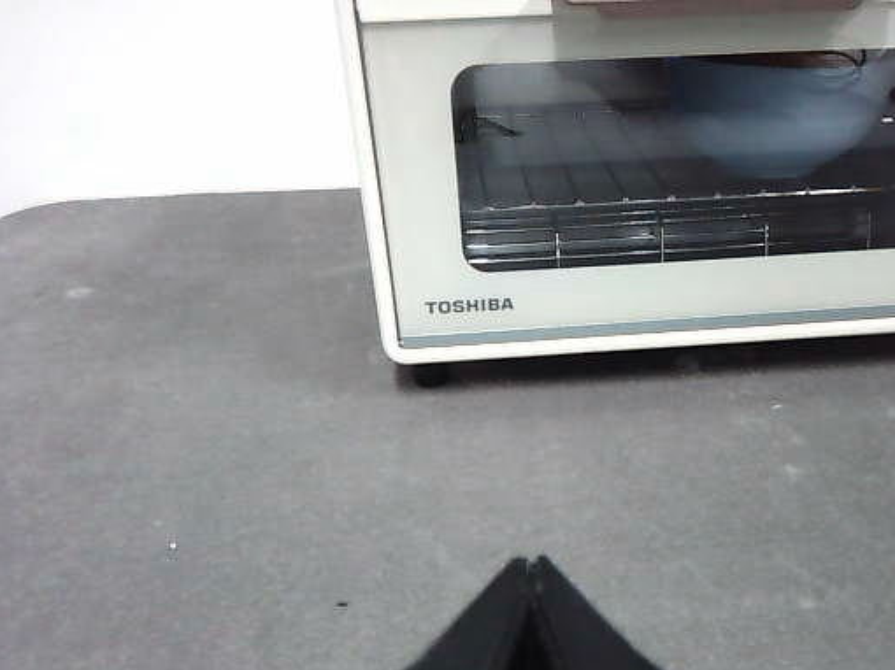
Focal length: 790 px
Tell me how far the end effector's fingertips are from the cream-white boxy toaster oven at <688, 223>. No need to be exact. 27 centimeters
